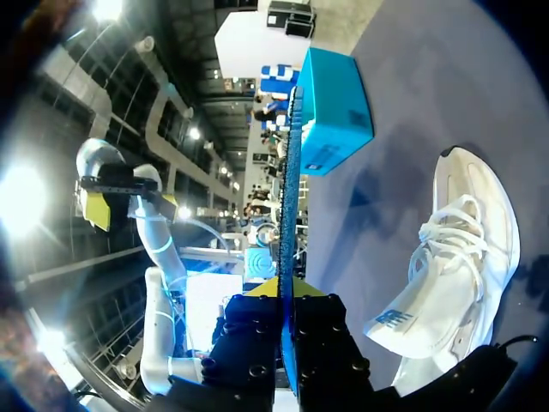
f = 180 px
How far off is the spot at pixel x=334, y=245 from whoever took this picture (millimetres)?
It's 569 mm away.

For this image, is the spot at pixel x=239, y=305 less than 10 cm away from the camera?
Yes.

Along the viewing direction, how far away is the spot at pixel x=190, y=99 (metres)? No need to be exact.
Close to 5.44 m.

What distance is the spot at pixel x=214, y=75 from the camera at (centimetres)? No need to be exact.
I'd estimate 480 cm.

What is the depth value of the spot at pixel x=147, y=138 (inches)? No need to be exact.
It's roughly 157 in from the lens.

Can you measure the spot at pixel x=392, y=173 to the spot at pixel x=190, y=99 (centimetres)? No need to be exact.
About 783 cm.

